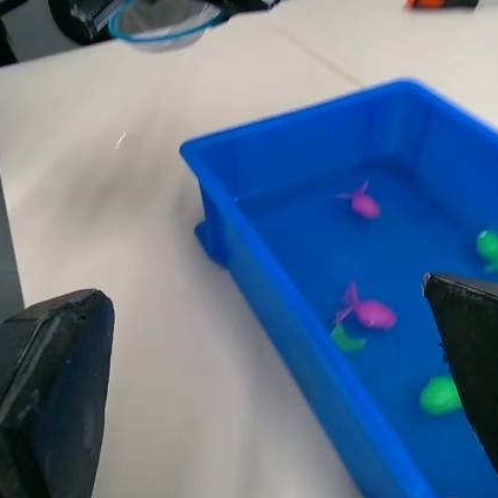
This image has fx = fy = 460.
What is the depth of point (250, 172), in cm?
34.4
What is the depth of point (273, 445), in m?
0.25
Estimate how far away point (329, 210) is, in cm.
35.3
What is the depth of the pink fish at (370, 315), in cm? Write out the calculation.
Actual size ≈ 3.4 cm
Opposite edges: (343, 301), (391, 326)
Apparent size = √((391 − 343)² + (326 − 301)²) = 54 px
Distance = focal length × actual size / apparent size = 460 × 3.4 / 54 = 29.0 cm
